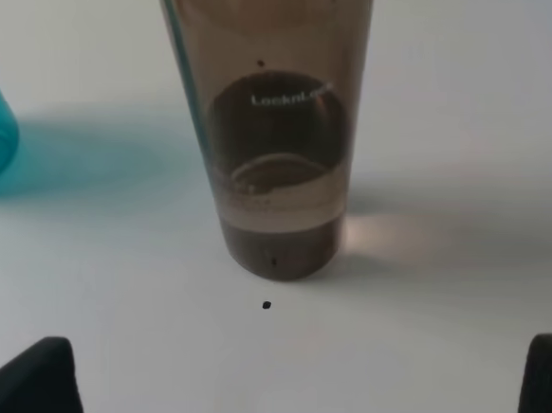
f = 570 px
[request] Estimate depth: the spot at <4, 251>. [mm]
[reply] 311 mm
[request] The spot at <266, 178> is how far from the camera, in mm?
[reply] 224 mm
[request] Pick the farther one: the spot at <211, 192> or the spot at <221, 188>.
[reply] the spot at <211, 192>
[request] At what distance from the camera does the spot at <17, 7> appear, in mm?
[reply] 431 mm
[request] Tell me how far it is between the spot at <266, 178> and the spot at <466, 200>. [mm]
[reply] 145 mm
